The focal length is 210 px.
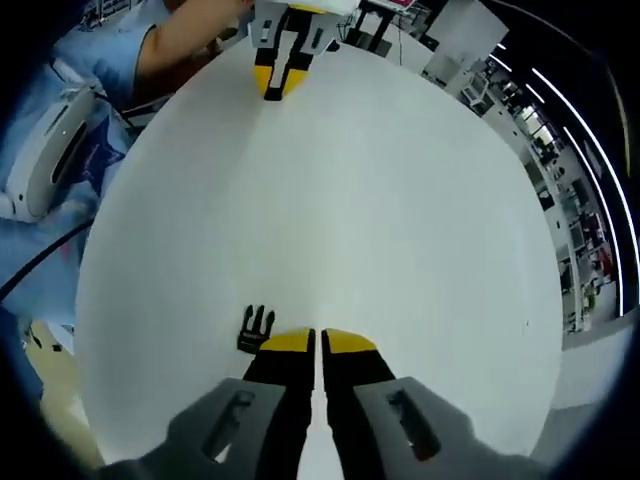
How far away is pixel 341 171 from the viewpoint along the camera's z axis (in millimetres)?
190

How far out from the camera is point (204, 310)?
0.386ft

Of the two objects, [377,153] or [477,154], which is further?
[477,154]

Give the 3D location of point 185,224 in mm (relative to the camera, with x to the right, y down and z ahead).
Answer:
(-99, -11, 133)

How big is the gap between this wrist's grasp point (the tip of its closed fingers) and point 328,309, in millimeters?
16

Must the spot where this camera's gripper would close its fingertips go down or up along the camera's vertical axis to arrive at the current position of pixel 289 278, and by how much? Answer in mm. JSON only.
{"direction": "up", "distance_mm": 28}

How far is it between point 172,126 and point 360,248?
228mm

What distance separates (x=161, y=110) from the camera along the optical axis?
163 mm

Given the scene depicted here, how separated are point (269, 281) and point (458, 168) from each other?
1.050 ft

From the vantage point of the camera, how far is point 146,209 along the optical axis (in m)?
0.126

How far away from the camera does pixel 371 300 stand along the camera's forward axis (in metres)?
0.152

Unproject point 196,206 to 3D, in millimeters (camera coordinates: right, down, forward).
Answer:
(-94, -25, 140)

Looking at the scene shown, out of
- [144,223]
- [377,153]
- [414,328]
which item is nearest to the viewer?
[144,223]

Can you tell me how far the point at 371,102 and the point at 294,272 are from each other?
0.276 meters

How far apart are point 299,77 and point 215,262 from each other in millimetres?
199

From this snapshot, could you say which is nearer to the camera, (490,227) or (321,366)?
(321,366)

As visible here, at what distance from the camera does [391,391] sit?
55 mm

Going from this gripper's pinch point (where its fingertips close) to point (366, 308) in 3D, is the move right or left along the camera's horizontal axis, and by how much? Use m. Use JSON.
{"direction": "right", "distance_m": 0.024}

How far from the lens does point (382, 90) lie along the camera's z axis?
298mm

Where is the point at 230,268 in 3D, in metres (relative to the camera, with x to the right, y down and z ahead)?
(-0.060, 0.020, 0.133)

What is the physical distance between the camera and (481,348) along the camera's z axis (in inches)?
6.48

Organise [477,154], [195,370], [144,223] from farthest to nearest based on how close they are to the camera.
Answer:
[477,154], [144,223], [195,370]

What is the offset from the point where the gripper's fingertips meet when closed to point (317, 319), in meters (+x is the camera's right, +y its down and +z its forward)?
(-0.013, 0.000, 0.009)

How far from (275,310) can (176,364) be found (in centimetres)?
8.3

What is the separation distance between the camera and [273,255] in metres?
0.145

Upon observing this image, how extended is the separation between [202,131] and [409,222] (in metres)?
0.224

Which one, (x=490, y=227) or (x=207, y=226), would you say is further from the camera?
(x=490, y=227)
